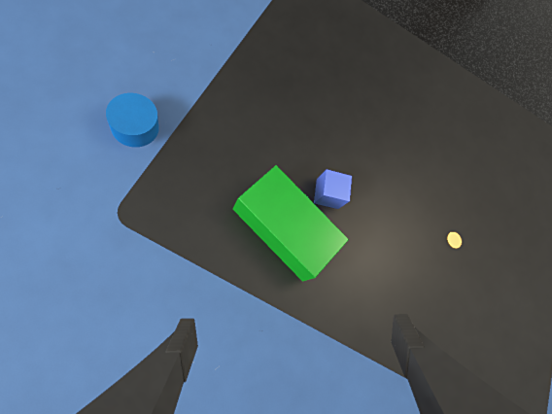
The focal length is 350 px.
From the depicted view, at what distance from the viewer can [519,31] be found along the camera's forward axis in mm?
1845

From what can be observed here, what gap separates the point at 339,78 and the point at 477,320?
1.136 feet

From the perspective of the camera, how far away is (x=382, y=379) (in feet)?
1.206

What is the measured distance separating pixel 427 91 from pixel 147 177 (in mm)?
396

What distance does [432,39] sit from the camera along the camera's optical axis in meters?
1.655

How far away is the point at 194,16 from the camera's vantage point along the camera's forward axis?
1.433 feet

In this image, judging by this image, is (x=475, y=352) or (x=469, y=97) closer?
(x=475, y=352)

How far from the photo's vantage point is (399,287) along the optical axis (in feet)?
1.317

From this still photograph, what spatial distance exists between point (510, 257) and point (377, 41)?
0.347 meters

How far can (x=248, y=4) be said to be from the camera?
463 millimetres

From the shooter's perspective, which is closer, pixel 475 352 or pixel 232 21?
pixel 475 352

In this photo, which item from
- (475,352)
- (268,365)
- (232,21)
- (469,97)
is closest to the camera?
(268,365)

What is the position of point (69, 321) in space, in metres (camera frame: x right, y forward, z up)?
(-0.179, 0.315, -0.099)

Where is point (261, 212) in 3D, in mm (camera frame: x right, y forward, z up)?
(-13, 344, -5)

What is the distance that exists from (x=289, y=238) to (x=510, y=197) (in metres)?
0.346

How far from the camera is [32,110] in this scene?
357mm

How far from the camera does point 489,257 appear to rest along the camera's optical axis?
1.458ft

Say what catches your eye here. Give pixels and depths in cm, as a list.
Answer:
- block [332, 189]: 38.1 cm
- cylinder [132, 120]: 35.2 cm
- coin [454, 240]: 43.6 cm
